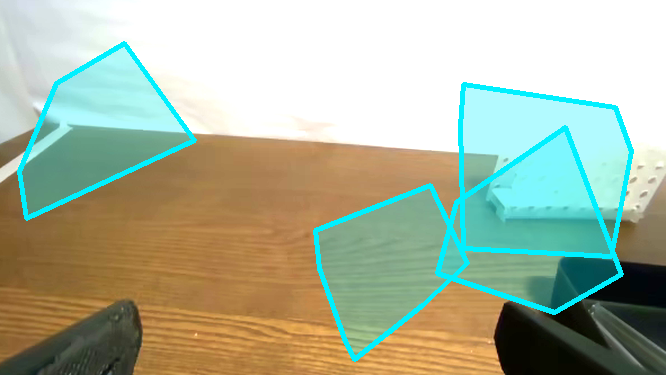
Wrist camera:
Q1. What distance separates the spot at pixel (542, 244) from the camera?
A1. About 0.417 meters.

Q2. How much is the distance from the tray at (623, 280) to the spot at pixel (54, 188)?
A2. About 0.645 meters.

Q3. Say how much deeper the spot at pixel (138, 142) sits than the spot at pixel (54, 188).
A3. About 0.139 meters.

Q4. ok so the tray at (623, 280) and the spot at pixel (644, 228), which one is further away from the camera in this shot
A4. The spot at pixel (644, 228).

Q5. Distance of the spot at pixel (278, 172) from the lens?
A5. About 0.534 meters.

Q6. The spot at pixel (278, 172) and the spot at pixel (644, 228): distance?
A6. About 0.469 meters.

